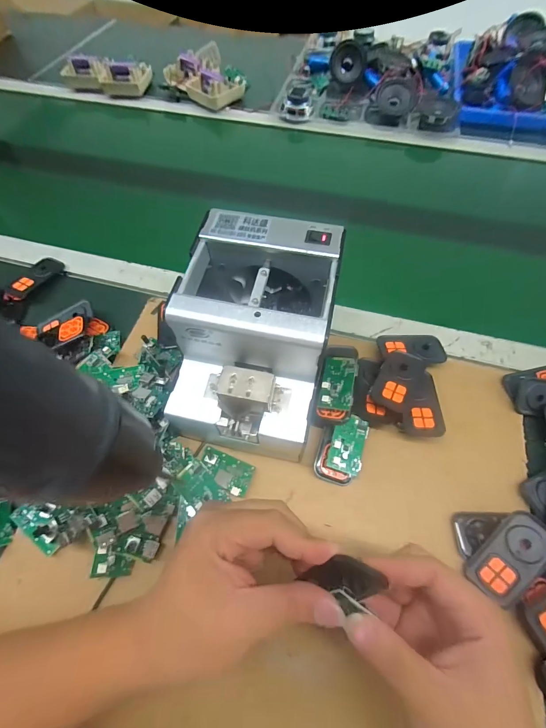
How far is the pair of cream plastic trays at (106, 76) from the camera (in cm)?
71.9
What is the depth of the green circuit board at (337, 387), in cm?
33.1
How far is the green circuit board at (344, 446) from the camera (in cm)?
32.0
